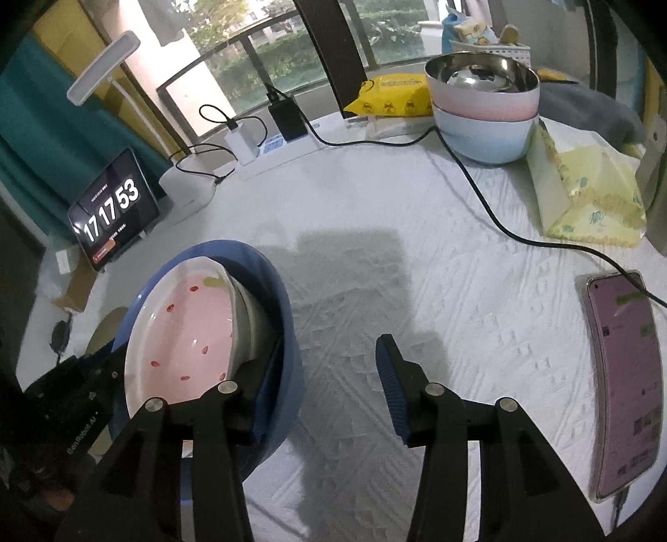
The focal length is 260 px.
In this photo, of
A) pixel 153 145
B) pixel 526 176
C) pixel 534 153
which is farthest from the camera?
pixel 153 145

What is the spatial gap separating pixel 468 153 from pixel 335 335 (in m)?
0.208

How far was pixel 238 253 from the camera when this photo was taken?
14.3 centimetres

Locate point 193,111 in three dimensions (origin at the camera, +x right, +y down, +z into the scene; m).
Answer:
(-1.045, -1.237, 1.484)

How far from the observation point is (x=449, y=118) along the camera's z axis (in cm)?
18.4

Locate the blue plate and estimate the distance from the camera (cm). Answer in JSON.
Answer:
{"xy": [287, 334], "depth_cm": 10.2}

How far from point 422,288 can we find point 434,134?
0.733 ft

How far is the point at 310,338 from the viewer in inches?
7.33

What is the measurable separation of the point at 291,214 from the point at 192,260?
0.152 m

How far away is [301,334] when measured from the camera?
0.628 feet

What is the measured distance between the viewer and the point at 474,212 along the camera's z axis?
0.193 metres

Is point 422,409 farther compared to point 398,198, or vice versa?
point 398,198

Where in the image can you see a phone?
(621,375)

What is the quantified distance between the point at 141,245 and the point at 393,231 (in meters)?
0.460

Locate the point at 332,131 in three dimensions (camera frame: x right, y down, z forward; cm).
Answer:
(0.4, -20.7, 33.6)

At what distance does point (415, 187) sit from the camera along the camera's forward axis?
236 millimetres

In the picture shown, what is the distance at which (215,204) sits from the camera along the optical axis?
1.217 ft

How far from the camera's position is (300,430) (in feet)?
0.487

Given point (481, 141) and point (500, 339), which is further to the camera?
point (481, 141)

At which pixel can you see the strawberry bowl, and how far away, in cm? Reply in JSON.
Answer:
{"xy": [184, 329], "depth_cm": 15.0}

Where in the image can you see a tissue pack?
(583, 196)
